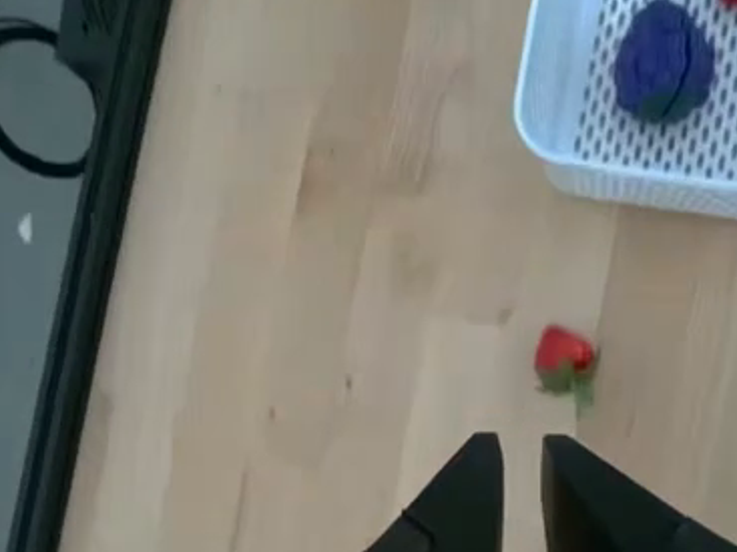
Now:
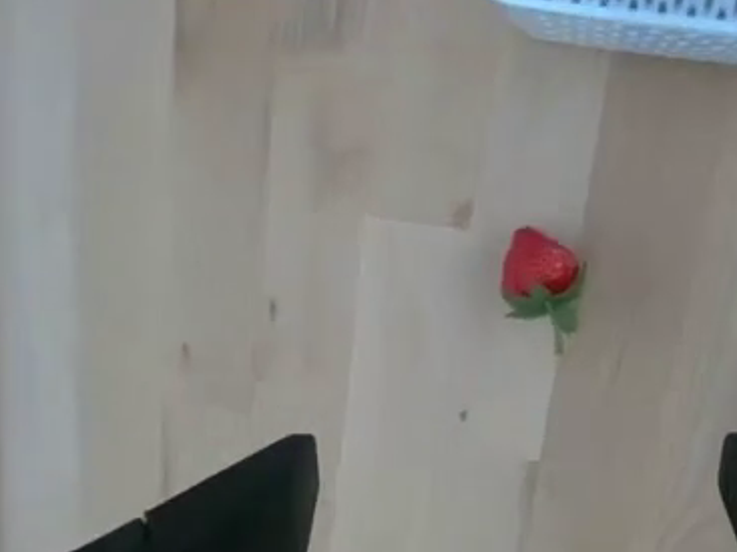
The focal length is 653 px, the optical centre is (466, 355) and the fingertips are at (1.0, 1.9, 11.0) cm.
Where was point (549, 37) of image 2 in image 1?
[574, 191]
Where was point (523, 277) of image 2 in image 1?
[551, 359]
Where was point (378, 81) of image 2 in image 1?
[448, 219]
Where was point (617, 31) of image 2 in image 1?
[622, 183]
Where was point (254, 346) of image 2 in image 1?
[329, 412]
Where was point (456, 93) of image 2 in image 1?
[505, 229]
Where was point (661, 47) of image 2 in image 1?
[653, 198]
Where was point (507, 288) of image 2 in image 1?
[537, 368]
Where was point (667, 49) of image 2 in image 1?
[657, 200]
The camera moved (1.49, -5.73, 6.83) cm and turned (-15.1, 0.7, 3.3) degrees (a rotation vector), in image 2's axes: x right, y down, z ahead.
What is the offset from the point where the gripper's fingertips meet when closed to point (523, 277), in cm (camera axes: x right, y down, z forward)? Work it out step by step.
In image 1: (551, 359)
Lens distortion: small
Without the rotation = (551, 359) rotated by (15.1, -0.7, -3.3) degrees = (541, 178)
Shift in y = 178 − 277 = -99 px
Pixels from centre = 178 − 355 = -177 px
Depth = (focal length × move down − pixels from centre × move ahead) ÷ shift = (653 × (-5.73) − (-177) × 6.83) ÷ (-99) = (-3741.69 − (-1208.91)) ÷ (-99) = -2532.78 ÷ (-99) = 25.6 cm
Right of the camera = (x − centre x) × depth ÷ focal length = (523 − 466) × 25.6 ÷ 653 = 2.2 cm
Down from the camera = (y − centre y) × depth ÷ focal length = (277 − 355) × 25.6 ÷ 653 = -3.1 cm
Offset = (right, down, depth) − fingertips = (2.2, -3.1, 25.6) − (1.0, 1.9, 11.0) = (1.2, -5.0, 14.6) cm
Is that point where the fingertips would close? no
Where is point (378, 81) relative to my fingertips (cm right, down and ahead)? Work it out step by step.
In image 1: (448, 219)
Lens distortion: small
Without the rotation = (448, 219) rotated by (15.1, -0.7, -3.3) degrees = (424, 26)
Shift in y = 26 − 81 = -55 px
Pixels from centre = 26 − 355 = -329 px
Depth = (focal length × move down − pixels from centre × move ahead) ÷ shift = (653 × (-5.73) − (-329) × 6.83) ÷ (-55) = (-3741.69 − (-2247.07)) ÷ (-55) = -1494.62 ÷ (-55) = 27.2 cm
Right of the camera = (x − centre x) × depth ÷ focal length = (378 − 466) × 27.2 ÷ 653 = -3.7 cm
Down from the camera = (y − centre y) × depth ÷ focal length = (81 − 355) × 27.2 ÷ 653 = -11.4 cm
Offset = (right, down, depth) − fingertips = (-3.7, -11.4, 27.2) − (1.0, 1.9, 11.0) = (-4.7, -13.3, 16.2) cm
Is that point where the fingertips would close? no
